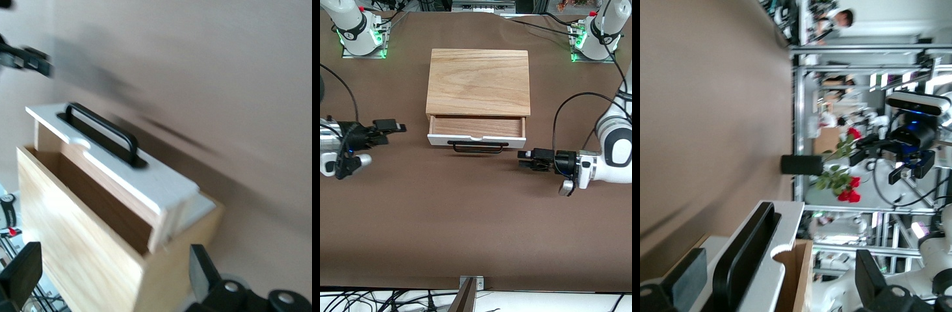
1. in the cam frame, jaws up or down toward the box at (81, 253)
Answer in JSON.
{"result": "down"}
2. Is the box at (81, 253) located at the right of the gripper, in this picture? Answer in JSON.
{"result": false}
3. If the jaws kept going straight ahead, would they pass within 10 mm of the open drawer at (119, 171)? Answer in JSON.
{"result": false}
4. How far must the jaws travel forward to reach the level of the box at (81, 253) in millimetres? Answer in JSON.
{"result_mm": 205}
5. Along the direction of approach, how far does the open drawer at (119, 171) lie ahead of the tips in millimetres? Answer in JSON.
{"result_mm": 137}
